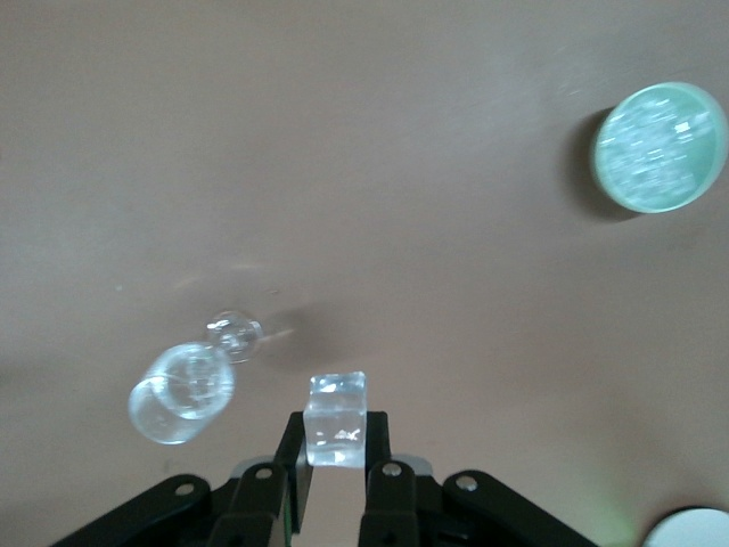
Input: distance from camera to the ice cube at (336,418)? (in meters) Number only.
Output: 0.146
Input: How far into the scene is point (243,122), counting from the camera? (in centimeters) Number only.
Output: 51.7
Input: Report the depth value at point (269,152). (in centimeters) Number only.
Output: 52.3
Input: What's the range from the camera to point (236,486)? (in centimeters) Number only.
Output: 11.9
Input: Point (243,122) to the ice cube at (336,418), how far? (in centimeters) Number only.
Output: 45.6
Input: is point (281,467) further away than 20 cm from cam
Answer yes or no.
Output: no
